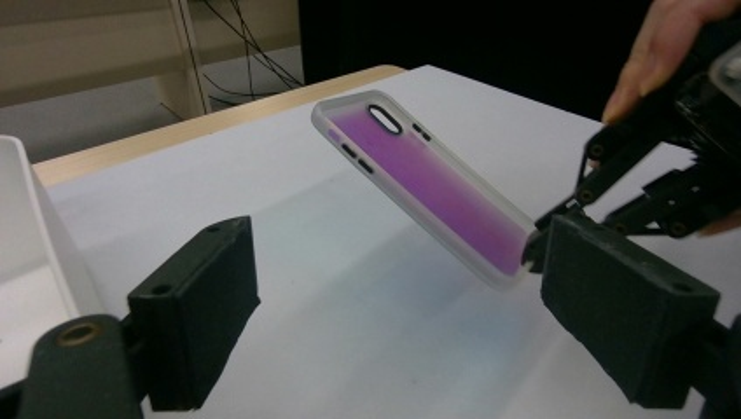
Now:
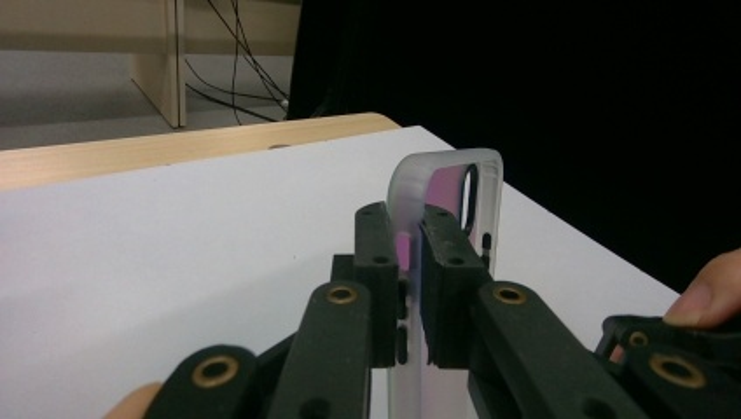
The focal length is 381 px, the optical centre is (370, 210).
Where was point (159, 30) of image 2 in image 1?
[175, 49]
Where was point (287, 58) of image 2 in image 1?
[295, 48]
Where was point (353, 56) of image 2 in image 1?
[356, 28]
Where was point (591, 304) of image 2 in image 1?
hidden
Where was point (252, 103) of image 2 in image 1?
hidden
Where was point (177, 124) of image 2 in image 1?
hidden
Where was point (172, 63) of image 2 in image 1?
[192, 76]
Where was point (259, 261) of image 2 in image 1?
[301, 186]
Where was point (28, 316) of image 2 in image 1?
[136, 244]
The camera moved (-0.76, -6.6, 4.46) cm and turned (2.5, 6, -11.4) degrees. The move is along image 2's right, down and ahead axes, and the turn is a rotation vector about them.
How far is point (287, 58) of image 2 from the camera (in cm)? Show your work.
Match in image 1: (295, 48)
Lens distortion: small
Corrected for the turn = (295, 48) rotated by (-2.5, -6, 11.4) degrees = (287, 48)
Parallax in y = 48 - 58 = -10 px
Pixels from centre = 48 - 210 = -162 px
Depth = (focal length × move down - pixels from centre × move ahead) / parallax = (381 × (-6.6) - (-162) × 4.46) / (-10) = (-2514.6 - (-722.52)) / (-10) = -1792.08 / (-10) = 179.2 cm
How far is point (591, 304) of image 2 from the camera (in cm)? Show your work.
Match in image 1: hidden, so can't triangulate
Estimated depth ≈ 38.5 cm
